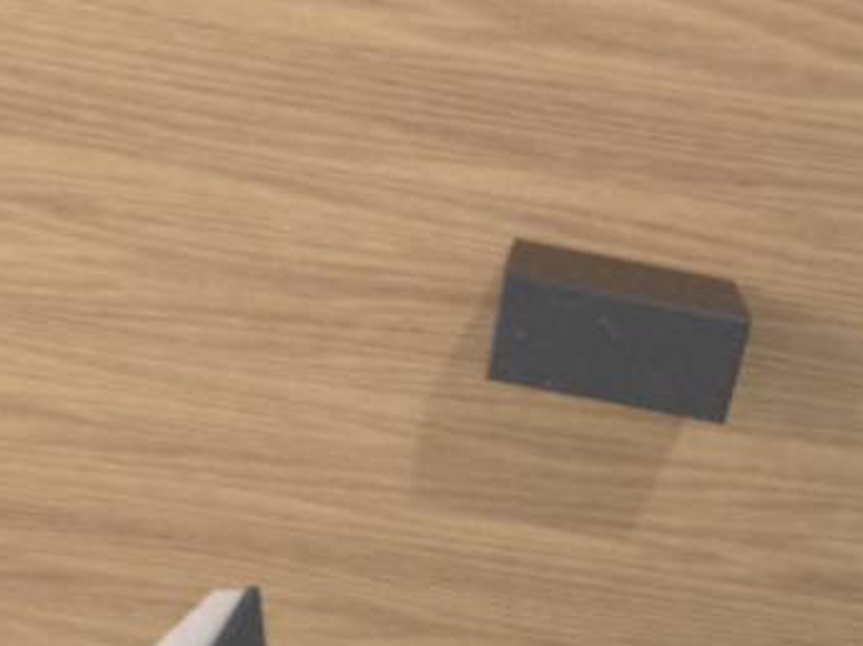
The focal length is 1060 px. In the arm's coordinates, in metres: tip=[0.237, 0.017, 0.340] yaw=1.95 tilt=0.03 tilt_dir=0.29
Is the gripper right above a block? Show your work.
Block: at (617, 330)
Spot straight below the gripper: (596, 162)
Offset right in the picture ≈ 0.007 m
Offset up in the picture ≈ -0.051 m
Picture right, in the arm's axes = (cos(yaw), sin(yaw)) = (cos(1.95), sin(1.95)) = (-0.370, 0.929)
Picture up, in the arm's axes = (-sin(yaw), cos(yaw)) = (-0.929, -0.370)
Move = offset right × picture right + offset up × picture up = 0.007 × (-0.370, 0.929) + (-0.051) × (-0.929, -0.370) = (0.045, 0.025) m
Target = tip + move = (0.237, 0.017) + (0.045, 0.025) = (0.282, 0.042) m
Length of the move = √(0.045² + 0.025²) = 0.051 m
Lined up (within 0.02 m)? 0.051 ≥ 0.02, so no
